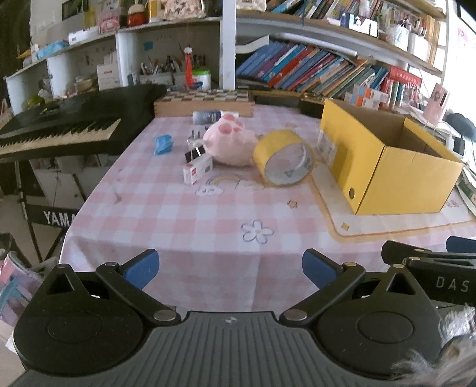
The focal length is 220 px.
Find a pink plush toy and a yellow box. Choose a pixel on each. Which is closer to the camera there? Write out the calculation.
Pink plush toy: at (230, 143), depth ≈ 34.1 cm
Yellow box: at (389, 167), depth ≈ 24.2 cm
Comparison: 24.2 < 34.1
Closer: yellow box
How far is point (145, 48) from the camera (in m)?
0.805
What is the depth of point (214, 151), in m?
0.349
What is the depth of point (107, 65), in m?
0.689
